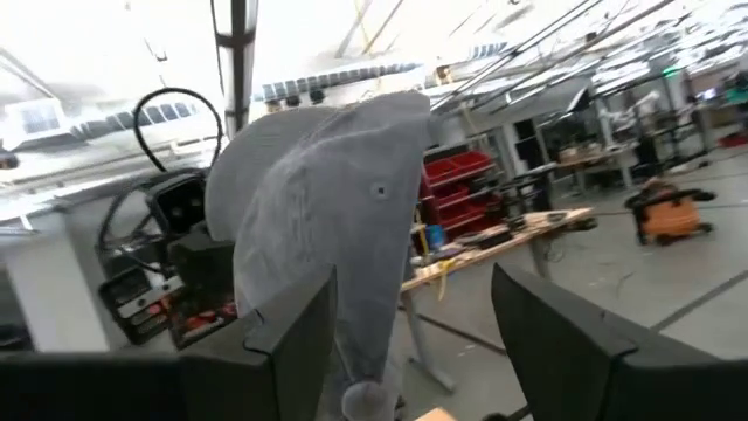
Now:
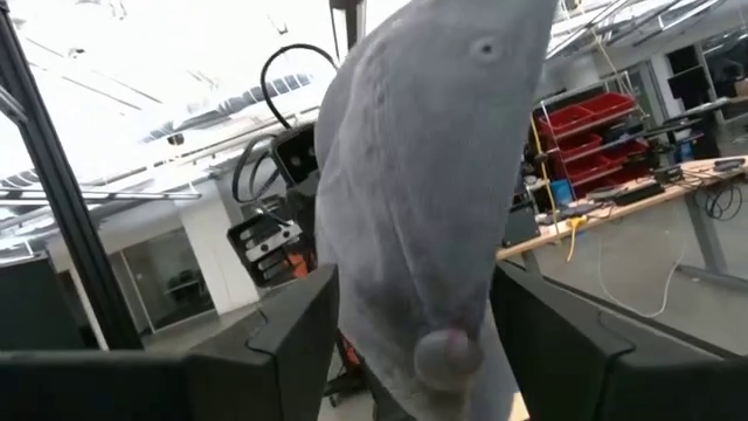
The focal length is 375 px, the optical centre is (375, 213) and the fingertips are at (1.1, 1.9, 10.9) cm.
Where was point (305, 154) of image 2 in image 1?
[188, 205]
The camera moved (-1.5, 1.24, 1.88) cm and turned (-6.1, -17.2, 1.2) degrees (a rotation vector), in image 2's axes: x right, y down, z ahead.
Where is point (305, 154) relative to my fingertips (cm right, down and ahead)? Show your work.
Match in image 1: (188, 205)
Lens distortion: small
Without the rotation = (188, 205) rotated by (6.1, 17.2, -1.2) degrees = (312, 170)
Shift in y = 170 - 154 = 16 px
Pixels from centre = 170 - 213 = -43 px
Depth = (focal length * move down - pixels from centre * move ahead) / shift = (375 * 1.24 - (-43) * 1.88) / 16 = (465 - (-80.84)) / 16 = 545.84 / 16 = 34.1 cm
Right of the camera = (x - centre x) * depth / focal length = (305 - 375) * 34.1 / 375 = -6.4 cm
Down from the camera = (y - centre y) * depth / focal length = (154 - 213) * 34.1 / 375 = -5.4 cm
From the fingertips = (right, down, depth) - fingertips = (-6.4, -5.4, 34.1) - (1.1, 1.9, 10.9) = (-7.5, -7.3, 23.2) cm
Is that point where the fingertips would close? no
